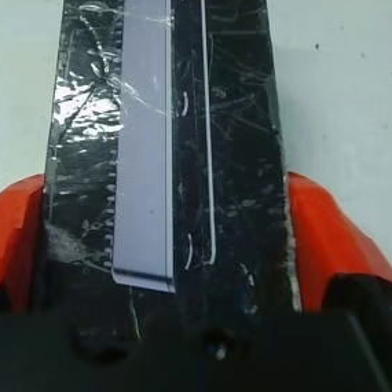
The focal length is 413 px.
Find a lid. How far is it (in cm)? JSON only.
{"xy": [164, 139], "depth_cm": 10.7}
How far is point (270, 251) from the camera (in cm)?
9.6
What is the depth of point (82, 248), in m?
0.099
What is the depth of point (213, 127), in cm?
10.7
